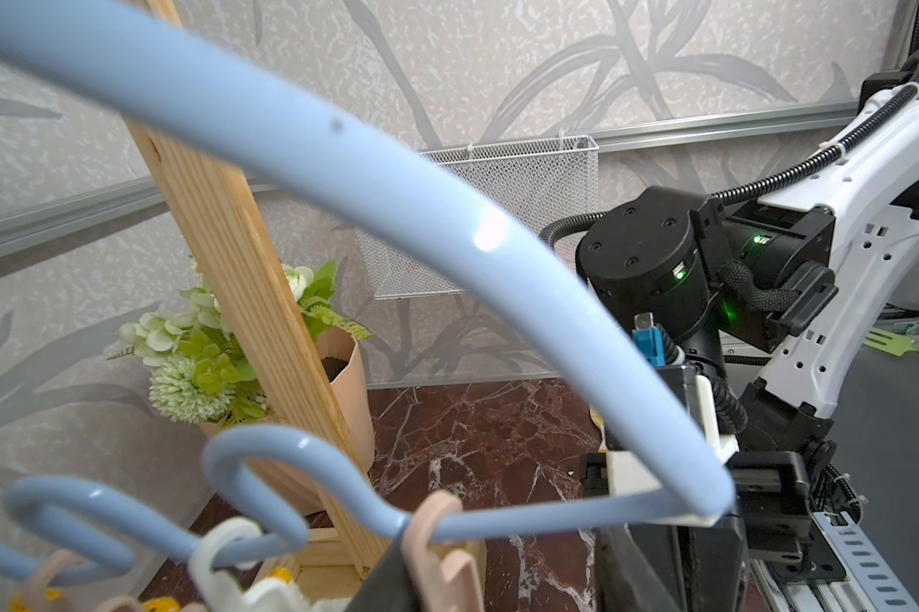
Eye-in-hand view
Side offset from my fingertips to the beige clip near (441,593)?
Left: 15 mm.

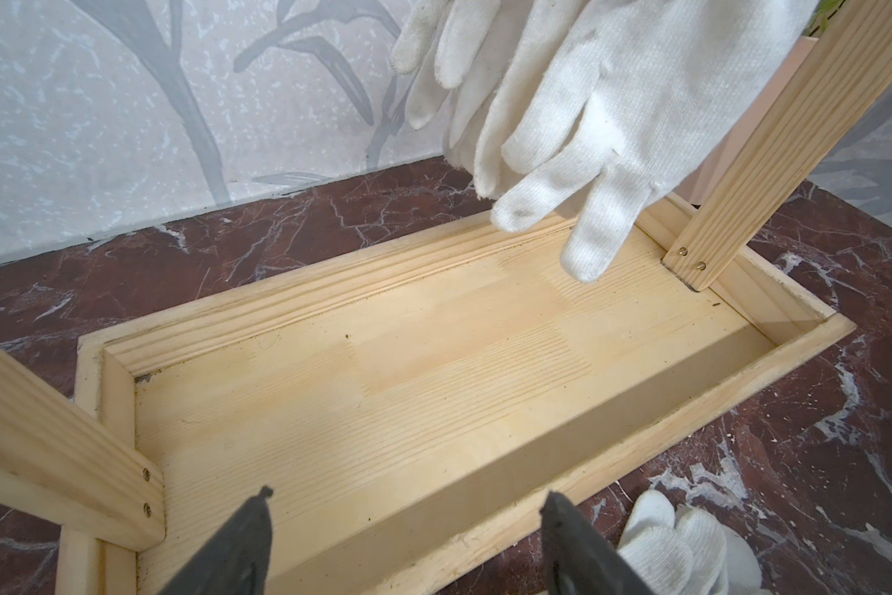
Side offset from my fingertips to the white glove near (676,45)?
Right: 124 mm.

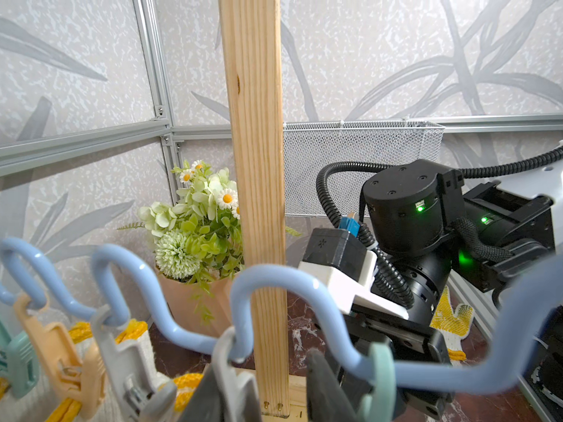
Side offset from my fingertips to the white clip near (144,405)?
Left: 50 mm.

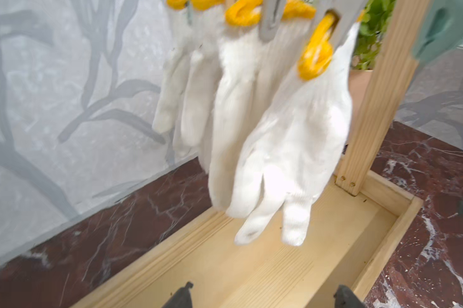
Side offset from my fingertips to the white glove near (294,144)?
Right: 23 mm.

